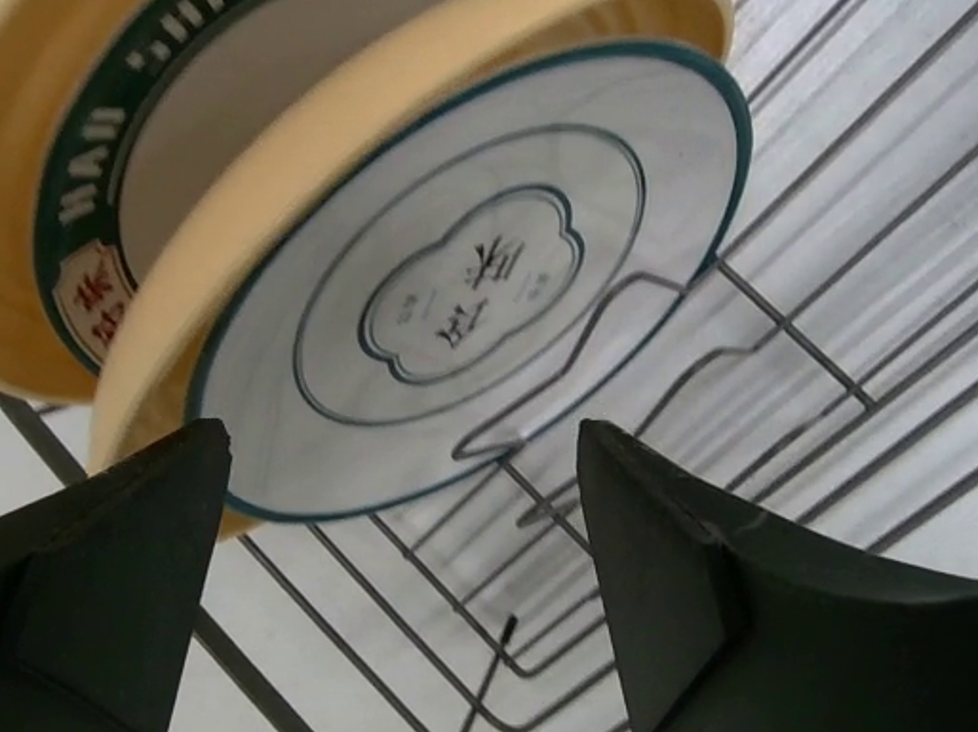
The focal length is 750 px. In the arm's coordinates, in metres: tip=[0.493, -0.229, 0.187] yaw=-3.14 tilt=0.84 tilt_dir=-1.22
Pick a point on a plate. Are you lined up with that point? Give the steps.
Plate: pixel (151, 25)
Spot straight below the gripper: (536, 360)
Gap right in the image ≈ -0.050 m
Gap up in the image ≈ 0.082 m
Image right, in the arm's axes = (cos(yaw), sin(yaw)) = (cos(-3.14), sin(-3.14)) = (-1.000, -0.002)
Image up, in the arm's axes = (-sin(yaw), cos(yaw)) = (0.002, -1.000)
Move = gap right × image right + gap up × image up = -0.050 × (-1.000, -0.002) + 0.082 × (0.002, -1.000) = (0.050, -0.082) m
Target = tip + move = (0.493, -0.229) + (0.050, -0.082) = (0.543, -0.311) m
Length of the move = √(0.050² + (-0.082)²) = 0.096 m
Lined up (within 0.02 m)? 0.096 ≥ 0.02, so no
